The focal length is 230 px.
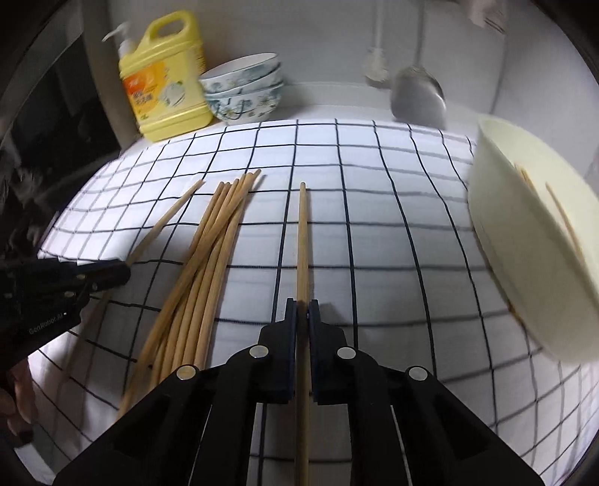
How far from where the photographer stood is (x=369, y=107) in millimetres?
335

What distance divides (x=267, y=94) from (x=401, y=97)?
191mm

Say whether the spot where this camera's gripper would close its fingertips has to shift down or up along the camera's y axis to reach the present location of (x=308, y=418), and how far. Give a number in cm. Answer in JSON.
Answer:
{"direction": "down", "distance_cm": 4.7}

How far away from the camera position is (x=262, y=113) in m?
0.277

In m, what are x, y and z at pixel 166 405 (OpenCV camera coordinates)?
(-0.041, 0.046, 0.050)

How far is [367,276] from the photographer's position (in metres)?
0.145

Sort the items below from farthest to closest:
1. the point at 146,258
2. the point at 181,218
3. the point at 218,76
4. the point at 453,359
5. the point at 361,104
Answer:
the point at 361,104 → the point at 218,76 → the point at 181,218 → the point at 146,258 → the point at 453,359

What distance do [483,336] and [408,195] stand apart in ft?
0.446

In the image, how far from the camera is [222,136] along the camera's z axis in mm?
257

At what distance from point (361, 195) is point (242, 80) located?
21.0 centimetres

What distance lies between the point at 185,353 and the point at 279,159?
20.0 centimetres

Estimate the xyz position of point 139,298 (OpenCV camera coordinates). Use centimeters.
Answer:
(-12.1, 3.2, 14.0)

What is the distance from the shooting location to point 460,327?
0.118 metres

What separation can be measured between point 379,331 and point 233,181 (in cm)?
18.4

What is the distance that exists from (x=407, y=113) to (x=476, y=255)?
0.802 ft

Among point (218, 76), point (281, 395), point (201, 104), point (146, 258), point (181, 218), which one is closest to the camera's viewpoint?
point (281, 395)

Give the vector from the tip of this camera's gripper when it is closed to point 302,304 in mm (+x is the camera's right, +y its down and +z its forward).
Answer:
(0, -8, 2)

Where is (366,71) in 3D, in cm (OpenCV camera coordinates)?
(11.1, -30.7, 28.2)

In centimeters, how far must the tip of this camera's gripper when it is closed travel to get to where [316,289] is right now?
2.1

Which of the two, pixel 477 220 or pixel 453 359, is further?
pixel 477 220

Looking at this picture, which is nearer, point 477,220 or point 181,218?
point 477,220

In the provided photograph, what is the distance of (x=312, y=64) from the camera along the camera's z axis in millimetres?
287

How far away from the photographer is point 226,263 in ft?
0.506

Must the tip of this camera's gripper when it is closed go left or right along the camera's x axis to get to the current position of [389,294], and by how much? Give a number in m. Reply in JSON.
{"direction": "right", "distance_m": 0.055}

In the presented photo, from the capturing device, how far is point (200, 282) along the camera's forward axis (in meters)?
0.144

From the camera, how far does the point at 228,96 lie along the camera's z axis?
0.774 feet

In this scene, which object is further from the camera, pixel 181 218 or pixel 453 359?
pixel 181 218
